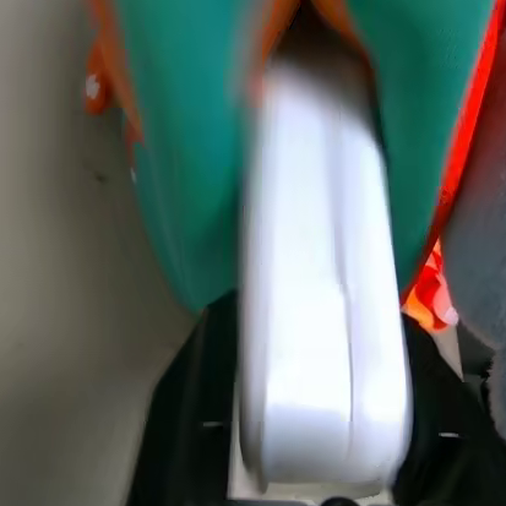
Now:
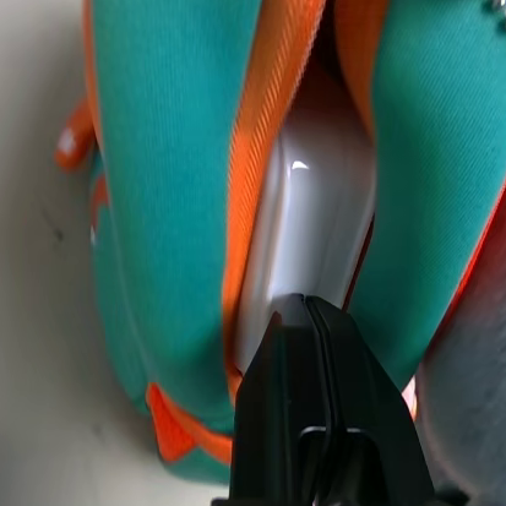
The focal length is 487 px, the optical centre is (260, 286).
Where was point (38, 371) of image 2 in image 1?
[111, 310]
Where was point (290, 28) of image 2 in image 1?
out of view
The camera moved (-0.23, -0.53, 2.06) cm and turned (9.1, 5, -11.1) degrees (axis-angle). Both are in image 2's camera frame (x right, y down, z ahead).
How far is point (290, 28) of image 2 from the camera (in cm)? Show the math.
In image 1: out of view, so can't triangulate
Estimated depth ≈ 8.2 cm
